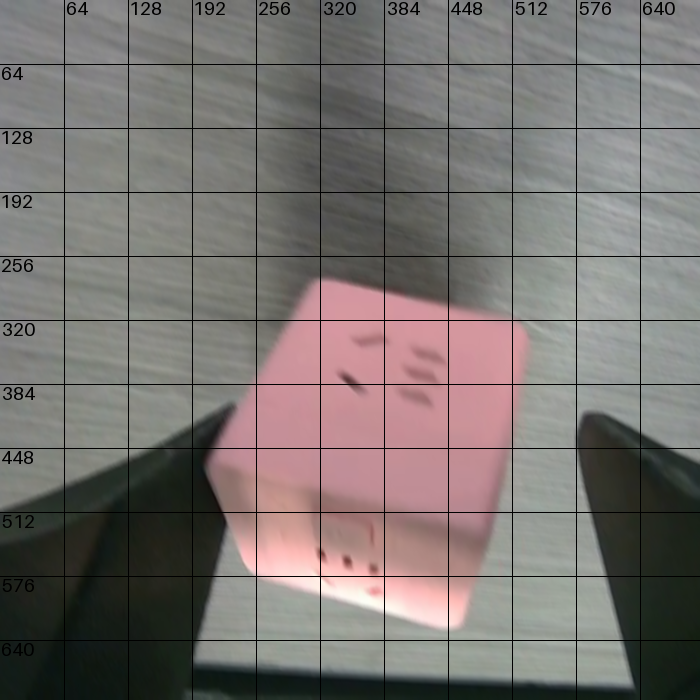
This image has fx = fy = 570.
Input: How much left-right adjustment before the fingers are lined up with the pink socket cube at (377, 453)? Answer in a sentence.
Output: The lateral move that lines the hand up with the pink socket cube at (377, 453) is 0.007 metres to the left.
